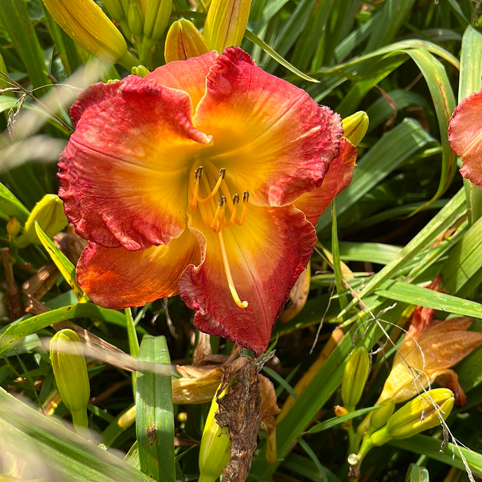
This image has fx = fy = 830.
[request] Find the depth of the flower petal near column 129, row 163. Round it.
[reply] 36 cm
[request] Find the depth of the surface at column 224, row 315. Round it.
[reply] 38 cm
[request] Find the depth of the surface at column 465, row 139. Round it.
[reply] 41 cm
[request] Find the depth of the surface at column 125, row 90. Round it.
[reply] 35 cm
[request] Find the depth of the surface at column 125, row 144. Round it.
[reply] 36 cm
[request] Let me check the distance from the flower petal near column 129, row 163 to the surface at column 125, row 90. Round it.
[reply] 3 cm
